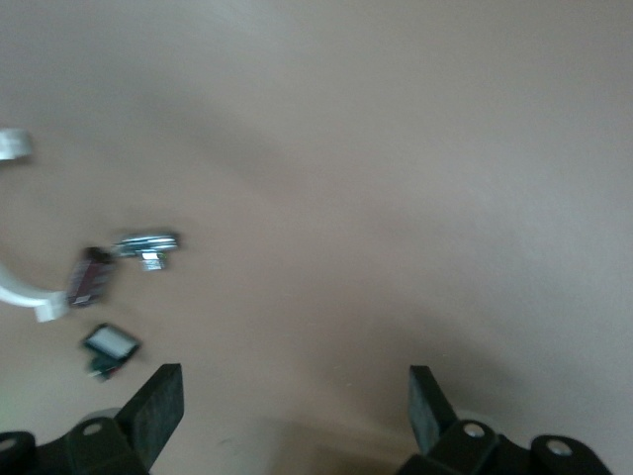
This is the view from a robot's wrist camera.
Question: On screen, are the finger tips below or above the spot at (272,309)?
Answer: The finger tips appear below the spot at (272,309) in the image.

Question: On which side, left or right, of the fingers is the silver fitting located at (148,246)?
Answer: That's left.

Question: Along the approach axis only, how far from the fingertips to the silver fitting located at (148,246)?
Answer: Something like 21.9 cm.

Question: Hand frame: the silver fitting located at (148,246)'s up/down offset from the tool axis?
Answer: Go 3.8 cm up.

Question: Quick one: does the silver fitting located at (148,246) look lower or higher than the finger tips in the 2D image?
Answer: The silver fitting located at (148,246) is higher in the 2D image.

